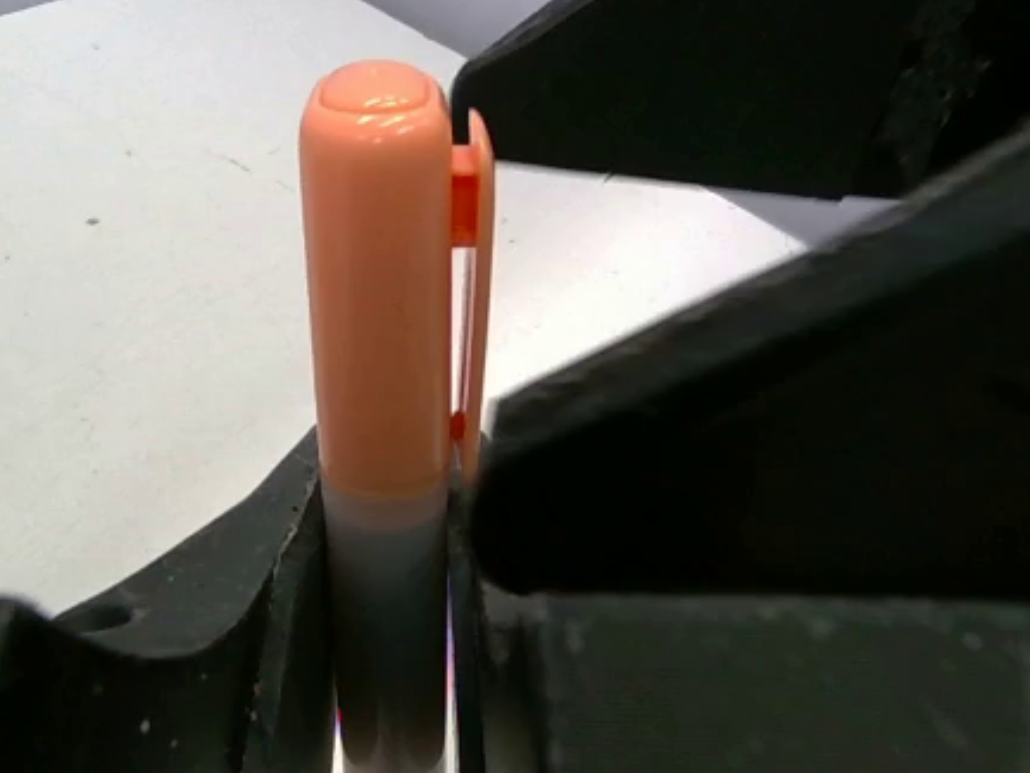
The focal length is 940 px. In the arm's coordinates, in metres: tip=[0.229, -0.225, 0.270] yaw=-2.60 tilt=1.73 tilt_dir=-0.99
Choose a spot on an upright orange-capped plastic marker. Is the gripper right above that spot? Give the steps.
Upright orange-capped plastic marker: at (384, 291)
Where the gripper would land: below the image
Offset right in the image ≈ -0.013 m
Offset up in the image ≈ -0.033 m, ignoring height (the point only appears above the landing spot because of the viewpoint)
Image right, in the arm's axes = (cos(yaw), sin(yaw)) = (cos(-2.60), sin(-2.60)) = (-0.857, -0.516)
Image up, in the arm's axes = (-sin(yaw), cos(yaw)) = (0.516, -0.857)
Move = offset right * image right + offset up * image up = -0.013 * (-0.857, -0.516) + (-0.033) * (0.516, -0.857) = (-0.006, 0.035) m
New position = tip + move = (0.229, -0.225) + (-0.006, 0.035) = (0.223, -0.190) m
Distance to move = sqrt((-0.006)^2 + 0.035^2) = 0.036 m
Lined up (within 0.02 m)? 0.036 >= 0.02, so no
